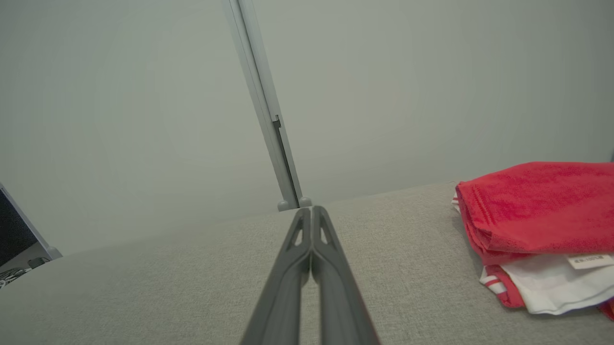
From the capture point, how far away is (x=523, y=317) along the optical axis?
0.169 meters

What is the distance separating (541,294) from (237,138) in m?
0.675

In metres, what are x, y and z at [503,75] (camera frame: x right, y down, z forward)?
(0.491, -0.287, 0.567)

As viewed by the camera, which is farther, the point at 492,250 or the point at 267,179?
the point at 267,179

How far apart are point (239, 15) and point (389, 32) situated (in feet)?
1.192

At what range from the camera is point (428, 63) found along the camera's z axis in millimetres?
570

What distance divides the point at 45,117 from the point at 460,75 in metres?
1.187

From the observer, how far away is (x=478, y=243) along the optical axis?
21.8 cm

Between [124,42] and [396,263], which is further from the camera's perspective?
[124,42]

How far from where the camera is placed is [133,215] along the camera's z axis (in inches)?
31.73

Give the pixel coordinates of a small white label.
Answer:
(589, 260)

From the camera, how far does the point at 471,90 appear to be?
0.587 metres

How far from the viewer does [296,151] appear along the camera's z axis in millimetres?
682

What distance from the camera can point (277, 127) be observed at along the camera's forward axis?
26.43 inches

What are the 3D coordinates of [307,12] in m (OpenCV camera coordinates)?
(0.002, -0.420, 0.545)

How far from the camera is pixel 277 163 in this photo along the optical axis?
70.6 centimetres

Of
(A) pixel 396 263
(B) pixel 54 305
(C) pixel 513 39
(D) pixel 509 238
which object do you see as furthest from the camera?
(C) pixel 513 39

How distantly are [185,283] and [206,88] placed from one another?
0.535 m
